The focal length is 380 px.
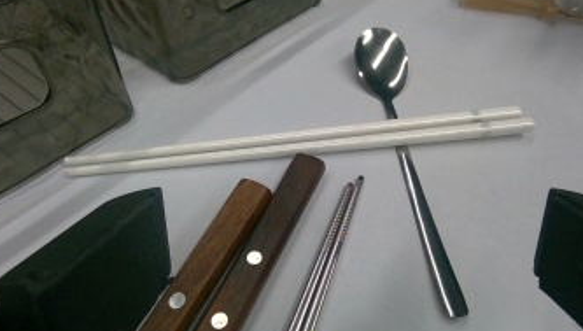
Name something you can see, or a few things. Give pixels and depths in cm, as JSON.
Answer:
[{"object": "metal spoon", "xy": [387, 63], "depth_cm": 23.6}, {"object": "amber-handled utensil", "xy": [513, 0], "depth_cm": 30.5}]

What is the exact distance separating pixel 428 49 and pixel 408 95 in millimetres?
60

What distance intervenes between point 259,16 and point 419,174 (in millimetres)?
148

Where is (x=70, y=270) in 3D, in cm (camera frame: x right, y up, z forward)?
(-3.4, -1.6, 6.1)

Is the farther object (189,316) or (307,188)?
(307,188)

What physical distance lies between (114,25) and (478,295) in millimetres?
247

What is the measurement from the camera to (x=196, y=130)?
0.691 ft

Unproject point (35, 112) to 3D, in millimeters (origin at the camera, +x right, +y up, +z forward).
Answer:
(-109, 22, 170)

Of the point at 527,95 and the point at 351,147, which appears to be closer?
the point at 351,147

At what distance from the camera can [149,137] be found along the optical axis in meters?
0.206

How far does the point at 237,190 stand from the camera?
17.2 cm

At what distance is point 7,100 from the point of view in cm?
21.9

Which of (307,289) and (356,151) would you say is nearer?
(307,289)

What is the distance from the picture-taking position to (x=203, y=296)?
0.464 ft

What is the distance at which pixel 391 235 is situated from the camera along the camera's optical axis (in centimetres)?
17.0

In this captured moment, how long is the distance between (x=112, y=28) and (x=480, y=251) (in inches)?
9.58

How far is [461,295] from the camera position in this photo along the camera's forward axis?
5.91 inches

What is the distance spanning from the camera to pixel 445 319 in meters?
0.146
